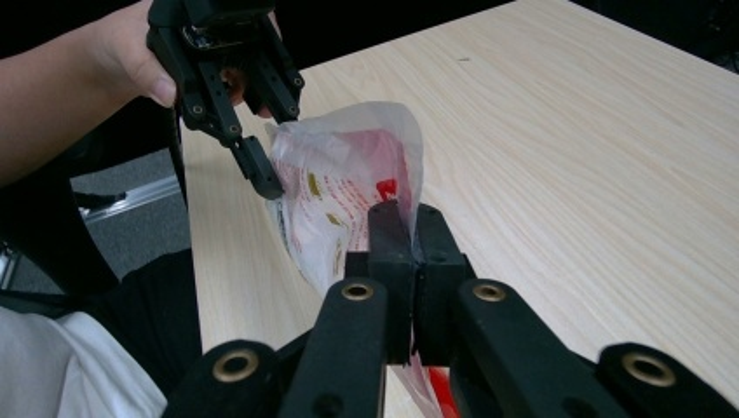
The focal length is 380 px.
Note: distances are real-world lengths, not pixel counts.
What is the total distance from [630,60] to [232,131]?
47.5cm

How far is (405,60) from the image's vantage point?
1.703ft

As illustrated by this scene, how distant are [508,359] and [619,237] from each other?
0.305 meters

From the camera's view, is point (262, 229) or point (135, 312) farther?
point (135, 312)

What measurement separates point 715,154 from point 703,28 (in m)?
1.419

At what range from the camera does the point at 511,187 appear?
349mm

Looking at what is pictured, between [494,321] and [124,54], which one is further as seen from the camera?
[124,54]

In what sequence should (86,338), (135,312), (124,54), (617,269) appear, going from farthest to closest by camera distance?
1. (135,312)
2. (86,338)
3. (617,269)
4. (124,54)

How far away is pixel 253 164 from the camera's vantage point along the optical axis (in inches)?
8.95

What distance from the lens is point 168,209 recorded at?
1.252 meters

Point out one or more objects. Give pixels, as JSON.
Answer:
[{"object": "bag", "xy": [349, 190]}]

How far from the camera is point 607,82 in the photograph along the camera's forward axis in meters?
0.429

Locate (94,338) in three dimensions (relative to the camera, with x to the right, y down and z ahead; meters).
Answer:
(-0.253, 0.120, 0.347)

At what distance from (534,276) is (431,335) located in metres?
0.239

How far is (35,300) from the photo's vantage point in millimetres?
381

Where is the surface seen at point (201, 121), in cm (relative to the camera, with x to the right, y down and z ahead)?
(-9.9, -5.2, 22.2)

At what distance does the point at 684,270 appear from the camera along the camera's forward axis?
27.7 centimetres

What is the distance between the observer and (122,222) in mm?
1246
